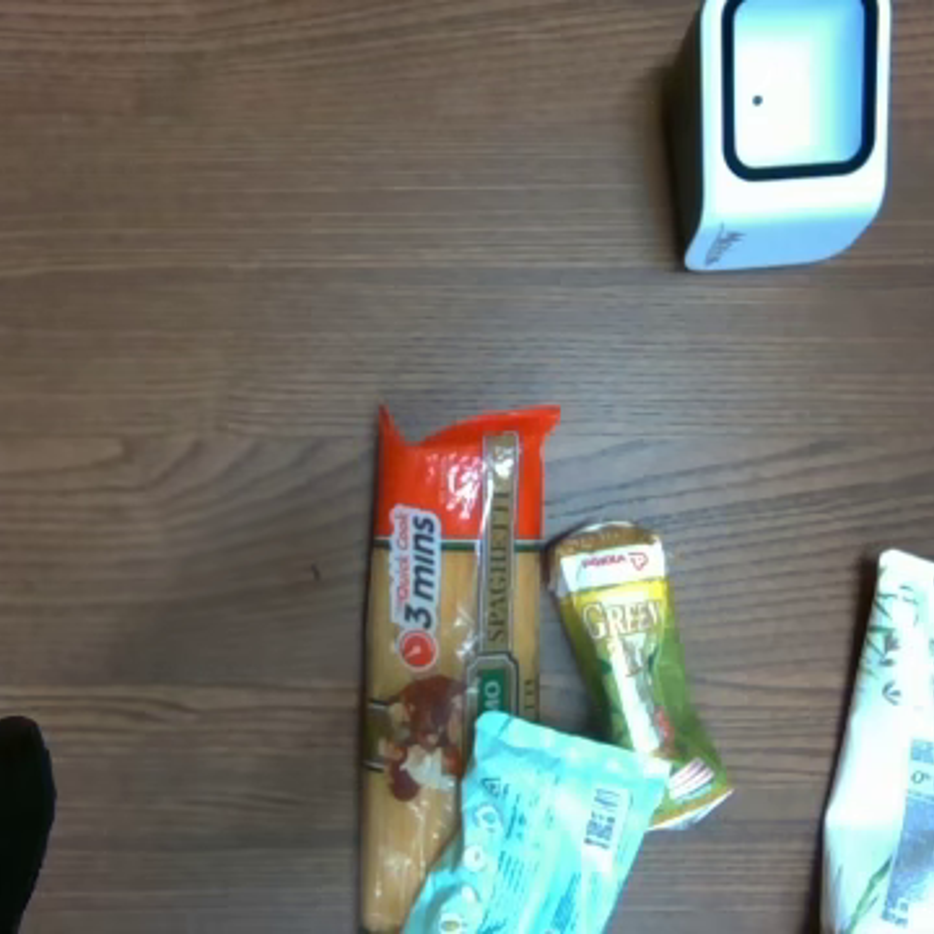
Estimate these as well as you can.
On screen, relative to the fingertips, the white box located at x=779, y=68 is higher.
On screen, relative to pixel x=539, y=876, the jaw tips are higher.
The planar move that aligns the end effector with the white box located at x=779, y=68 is 13.6 cm to the right and 6.8 cm up.
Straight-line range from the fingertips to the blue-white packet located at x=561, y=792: 28.1 cm.
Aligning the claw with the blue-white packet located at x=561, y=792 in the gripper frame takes 3.5 cm to the right and 20.6 cm down.
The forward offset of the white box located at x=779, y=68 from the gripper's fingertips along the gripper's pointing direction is 35.2 cm.
